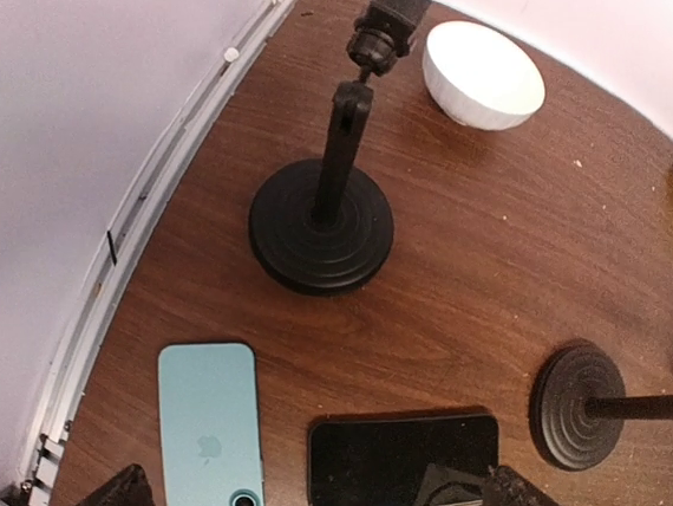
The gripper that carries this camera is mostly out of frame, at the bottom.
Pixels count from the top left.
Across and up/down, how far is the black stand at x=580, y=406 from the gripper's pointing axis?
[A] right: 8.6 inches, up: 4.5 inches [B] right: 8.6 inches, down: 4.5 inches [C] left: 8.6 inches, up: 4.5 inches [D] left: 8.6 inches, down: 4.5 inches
[B] right: 8.6 inches, down: 4.5 inches
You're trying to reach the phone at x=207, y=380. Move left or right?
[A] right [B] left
[B] left
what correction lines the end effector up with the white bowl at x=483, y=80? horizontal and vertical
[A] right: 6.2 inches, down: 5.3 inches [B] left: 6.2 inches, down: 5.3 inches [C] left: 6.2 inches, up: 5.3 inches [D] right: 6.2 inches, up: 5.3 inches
[D] right: 6.2 inches, up: 5.3 inches
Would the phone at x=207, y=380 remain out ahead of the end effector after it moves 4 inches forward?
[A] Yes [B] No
[A] Yes
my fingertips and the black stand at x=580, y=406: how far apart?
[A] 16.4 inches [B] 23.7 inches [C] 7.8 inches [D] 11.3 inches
[D] 11.3 inches
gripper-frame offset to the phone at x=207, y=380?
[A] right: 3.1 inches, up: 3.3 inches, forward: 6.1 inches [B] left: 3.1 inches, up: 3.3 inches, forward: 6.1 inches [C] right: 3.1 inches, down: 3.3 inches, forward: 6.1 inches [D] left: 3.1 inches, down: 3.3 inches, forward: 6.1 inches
[D] left: 3.1 inches, down: 3.3 inches, forward: 6.1 inches
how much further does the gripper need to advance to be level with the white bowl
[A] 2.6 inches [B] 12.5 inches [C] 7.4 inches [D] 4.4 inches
[B] 12.5 inches
